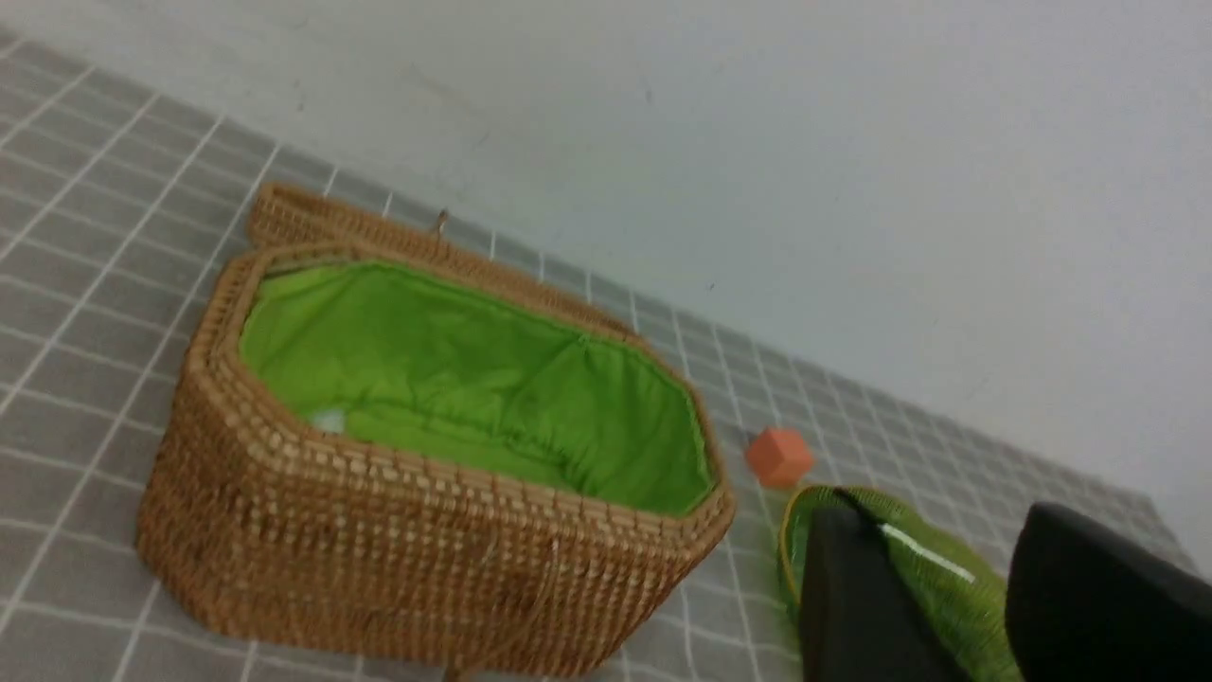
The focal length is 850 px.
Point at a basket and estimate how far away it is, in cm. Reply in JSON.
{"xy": [398, 559], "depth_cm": 36.7}
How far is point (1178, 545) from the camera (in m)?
1.02
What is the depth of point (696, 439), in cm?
47.8
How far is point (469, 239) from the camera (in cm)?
76.1
